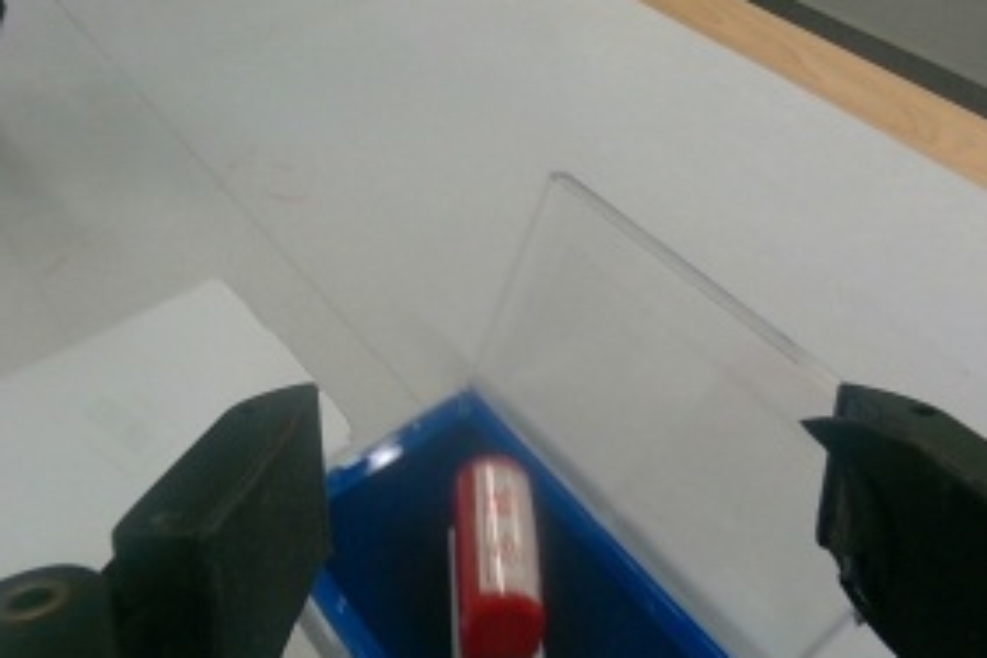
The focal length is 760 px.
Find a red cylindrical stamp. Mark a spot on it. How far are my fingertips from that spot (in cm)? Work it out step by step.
Where the fingertips would meet: at (566, 435), depth ~ 11.2 cm
Red cylindrical stamp: at (498, 593), depth ~ 16.9 cm
Forward = object depth - fingertip depth = 16.9 - 11.2 = 5.7 cm
Right of the fingertips ~ -1.0 cm
Down from the fingertips ~ 3.8 cm
Total distance = sqrt(forward**2 + right**2 + down**2) = sqrt(5.7**2 + (-1.0)**2 + 3.8**2) = 6.9 cm
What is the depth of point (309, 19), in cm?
45.8
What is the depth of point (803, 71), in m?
0.473
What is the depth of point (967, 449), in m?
0.081
